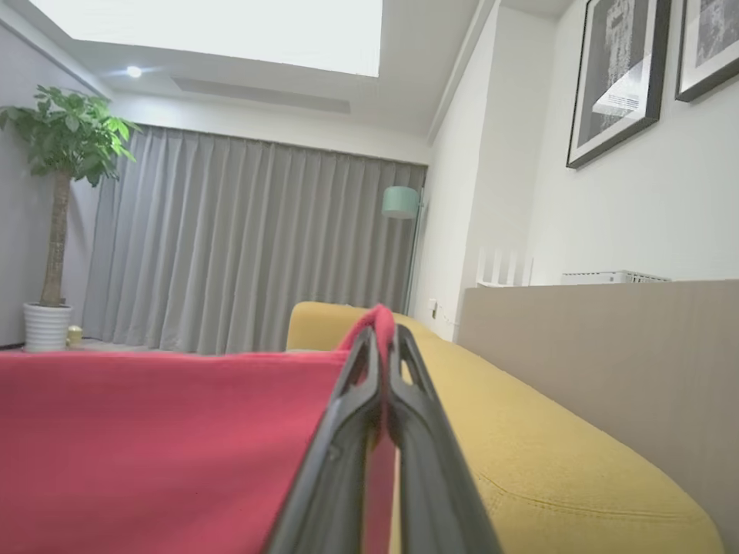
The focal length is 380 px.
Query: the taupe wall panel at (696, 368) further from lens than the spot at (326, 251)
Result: no
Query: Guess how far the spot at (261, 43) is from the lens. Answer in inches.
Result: 107.4 inches
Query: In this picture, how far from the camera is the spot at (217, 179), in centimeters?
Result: 365.9 centimeters
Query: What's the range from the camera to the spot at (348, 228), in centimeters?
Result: 365.3 centimeters
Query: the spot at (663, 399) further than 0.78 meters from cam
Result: no
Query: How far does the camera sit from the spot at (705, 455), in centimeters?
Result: 40.9 centimeters
